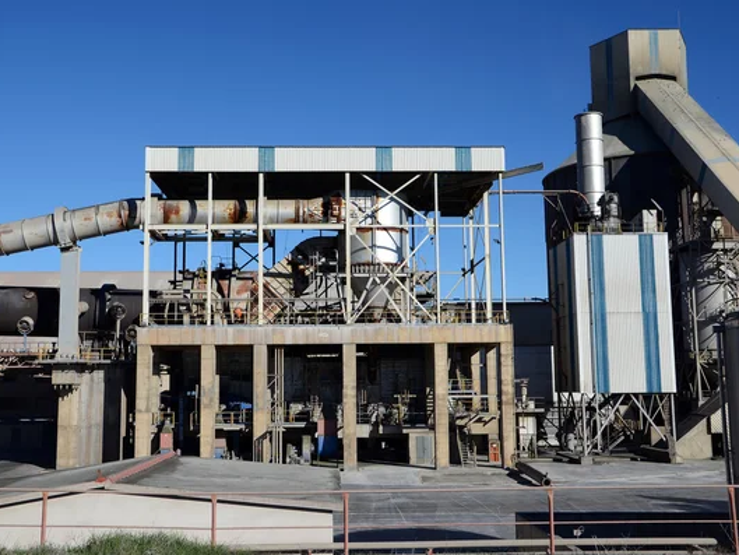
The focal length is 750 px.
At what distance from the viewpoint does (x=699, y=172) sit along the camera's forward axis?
38841 mm

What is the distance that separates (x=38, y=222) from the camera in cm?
3538

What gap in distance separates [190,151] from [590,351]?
20766 mm

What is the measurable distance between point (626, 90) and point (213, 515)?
45.5 meters

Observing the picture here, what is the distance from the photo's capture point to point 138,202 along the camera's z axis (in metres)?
35.6

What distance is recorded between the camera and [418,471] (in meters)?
32.0

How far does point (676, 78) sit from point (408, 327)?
1148 inches

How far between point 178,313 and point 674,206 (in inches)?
1177

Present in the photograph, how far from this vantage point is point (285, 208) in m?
35.3

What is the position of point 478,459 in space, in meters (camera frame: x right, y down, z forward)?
(5.42, 9.04, 37.32)

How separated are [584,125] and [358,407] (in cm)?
2049

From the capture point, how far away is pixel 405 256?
119 feet

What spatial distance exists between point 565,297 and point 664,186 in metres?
13.7

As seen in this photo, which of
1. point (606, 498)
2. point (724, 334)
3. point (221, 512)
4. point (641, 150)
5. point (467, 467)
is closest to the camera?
point (221, 512)

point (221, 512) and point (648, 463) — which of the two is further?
point (648, 463)

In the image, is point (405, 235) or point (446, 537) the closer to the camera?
point (446, 537)

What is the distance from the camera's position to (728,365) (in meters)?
17.0

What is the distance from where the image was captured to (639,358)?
35.3 metres

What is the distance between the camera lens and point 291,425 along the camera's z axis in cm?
3444

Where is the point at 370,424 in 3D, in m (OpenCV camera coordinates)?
(0.06, 6.79, 34.63)

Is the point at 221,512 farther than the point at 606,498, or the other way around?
the point at 606,498

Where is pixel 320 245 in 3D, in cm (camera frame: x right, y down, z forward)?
(-249, -163, 3802)

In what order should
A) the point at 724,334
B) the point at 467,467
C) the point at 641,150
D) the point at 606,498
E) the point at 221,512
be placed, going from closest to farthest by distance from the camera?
the point at 221,512, the point at 724,334, the point at 606,498, the point at 467,467, the point at 641,150
